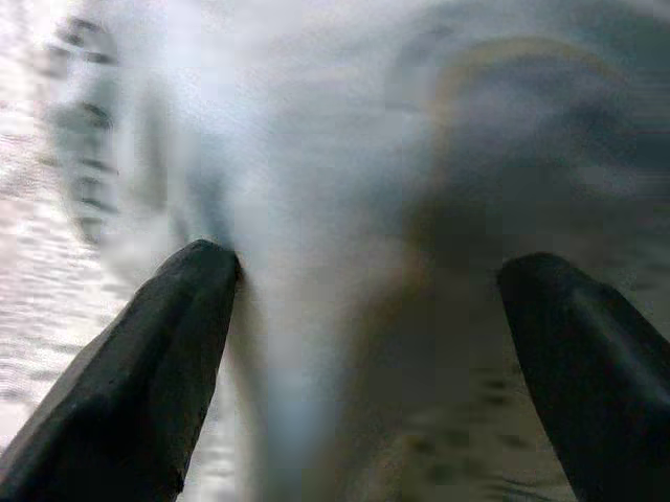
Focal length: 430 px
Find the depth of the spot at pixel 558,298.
0.076 m

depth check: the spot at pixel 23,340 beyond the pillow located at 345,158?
Yes

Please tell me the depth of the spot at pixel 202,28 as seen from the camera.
0.093 m

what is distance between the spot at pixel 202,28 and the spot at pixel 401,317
0.075 m

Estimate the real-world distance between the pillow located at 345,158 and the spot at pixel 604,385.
0.057 m

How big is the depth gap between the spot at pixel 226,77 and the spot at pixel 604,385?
0.022 m

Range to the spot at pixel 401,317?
0.088 m

